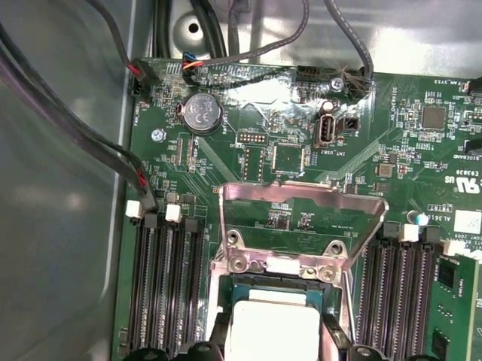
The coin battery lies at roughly 15.4cm from the camera.
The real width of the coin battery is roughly 2.1cm.
